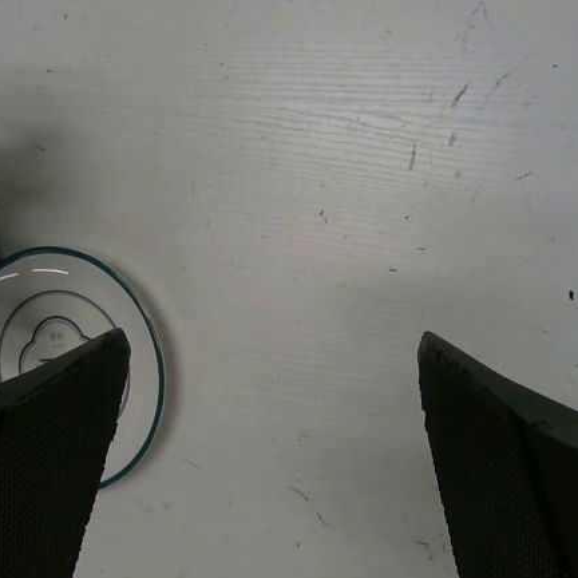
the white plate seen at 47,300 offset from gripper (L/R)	Left: 18.3 centimeters.
